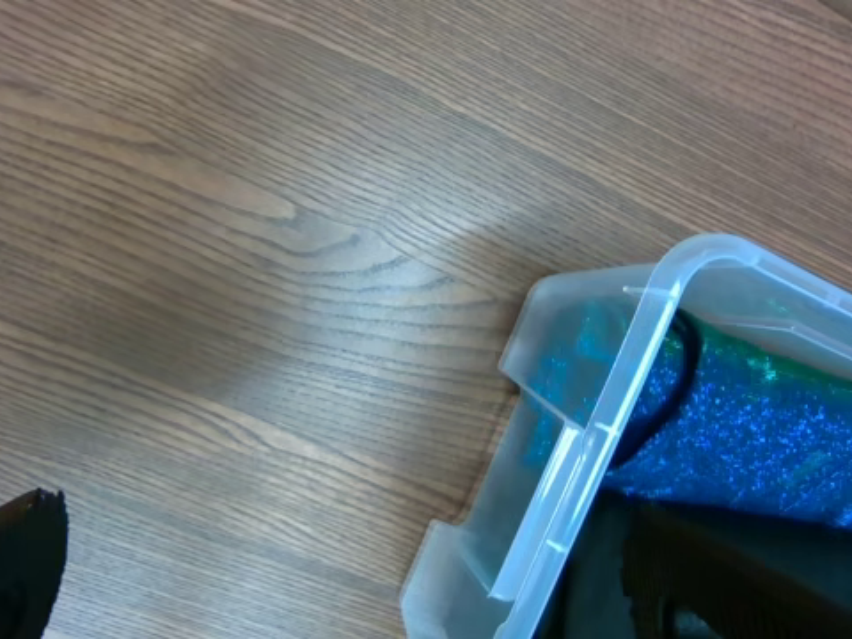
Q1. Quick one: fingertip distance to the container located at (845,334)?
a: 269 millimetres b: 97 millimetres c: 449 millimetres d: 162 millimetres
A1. a

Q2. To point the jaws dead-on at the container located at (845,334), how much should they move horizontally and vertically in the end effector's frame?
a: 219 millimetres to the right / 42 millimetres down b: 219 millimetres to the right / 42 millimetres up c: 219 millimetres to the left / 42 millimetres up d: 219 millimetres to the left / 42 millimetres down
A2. a

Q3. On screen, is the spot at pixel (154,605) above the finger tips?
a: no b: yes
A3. a

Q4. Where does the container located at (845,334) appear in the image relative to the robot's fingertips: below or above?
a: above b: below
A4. a

